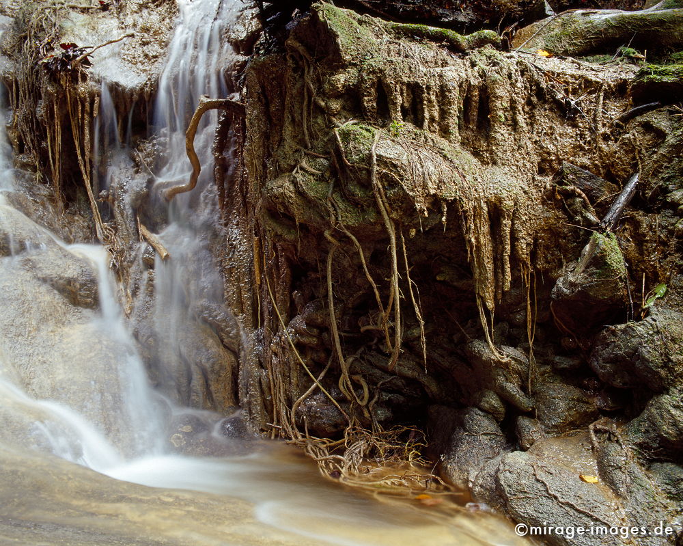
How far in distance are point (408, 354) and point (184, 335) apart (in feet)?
9.34

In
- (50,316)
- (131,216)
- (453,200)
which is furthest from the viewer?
(131,216)

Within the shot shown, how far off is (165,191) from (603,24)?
5862 millimetres

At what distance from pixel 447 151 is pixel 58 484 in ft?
12.8

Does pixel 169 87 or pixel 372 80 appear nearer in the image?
pixel 372 80

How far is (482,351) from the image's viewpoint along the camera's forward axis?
4.07 m

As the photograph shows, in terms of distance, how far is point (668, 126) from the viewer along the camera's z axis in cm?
395

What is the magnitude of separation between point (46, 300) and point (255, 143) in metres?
3.26

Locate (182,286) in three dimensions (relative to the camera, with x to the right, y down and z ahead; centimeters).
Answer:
(-212, 18, 592)

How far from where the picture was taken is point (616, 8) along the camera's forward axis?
613 centimetres

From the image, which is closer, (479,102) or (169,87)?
(479,102)

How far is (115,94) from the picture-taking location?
6.91m

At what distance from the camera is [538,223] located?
3.98 metres

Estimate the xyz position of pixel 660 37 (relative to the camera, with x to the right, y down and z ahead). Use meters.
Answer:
(3.37, -2.49, 4.68)

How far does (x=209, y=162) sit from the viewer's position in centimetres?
650

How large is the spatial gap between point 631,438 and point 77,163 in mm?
8117

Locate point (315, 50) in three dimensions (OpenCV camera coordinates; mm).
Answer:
(-249, -2104, 4203)

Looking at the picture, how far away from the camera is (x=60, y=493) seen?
2.88m

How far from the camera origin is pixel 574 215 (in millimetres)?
3971

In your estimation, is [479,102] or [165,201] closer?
[479,102]

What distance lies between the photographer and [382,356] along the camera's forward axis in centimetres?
482

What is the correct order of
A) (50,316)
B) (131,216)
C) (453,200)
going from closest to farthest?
(453,200) < (50,316) < (131,216)

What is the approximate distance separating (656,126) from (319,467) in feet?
14.4
